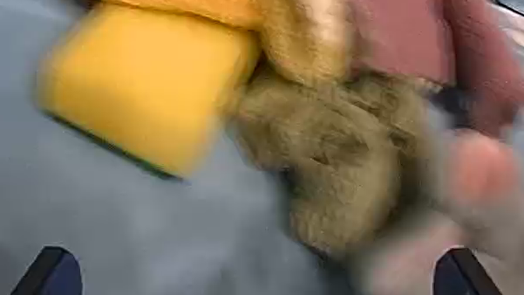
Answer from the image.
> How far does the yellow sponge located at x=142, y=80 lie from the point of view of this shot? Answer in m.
0.189m
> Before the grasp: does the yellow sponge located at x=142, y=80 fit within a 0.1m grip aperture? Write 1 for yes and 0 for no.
1
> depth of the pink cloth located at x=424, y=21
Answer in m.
0.233m
